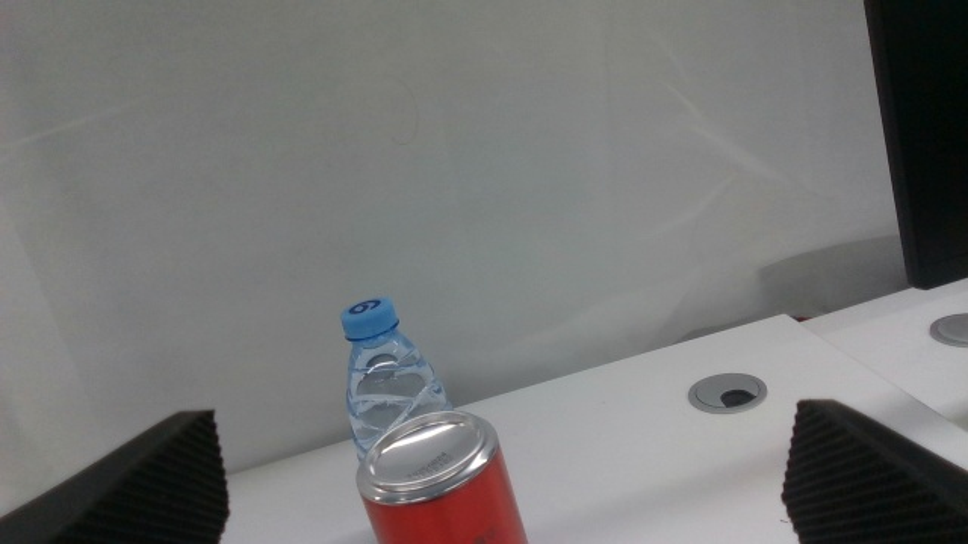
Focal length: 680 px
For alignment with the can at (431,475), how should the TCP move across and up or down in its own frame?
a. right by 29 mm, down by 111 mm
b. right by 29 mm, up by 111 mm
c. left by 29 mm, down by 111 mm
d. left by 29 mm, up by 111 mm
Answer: c. left by 29 mm, down by 111 mm
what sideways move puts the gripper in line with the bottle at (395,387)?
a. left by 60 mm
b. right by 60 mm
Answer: a. left by 60 mm
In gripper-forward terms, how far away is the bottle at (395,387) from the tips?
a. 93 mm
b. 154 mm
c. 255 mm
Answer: c. 255 mm
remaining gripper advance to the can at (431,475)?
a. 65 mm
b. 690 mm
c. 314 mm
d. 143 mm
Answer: d. 143 mm
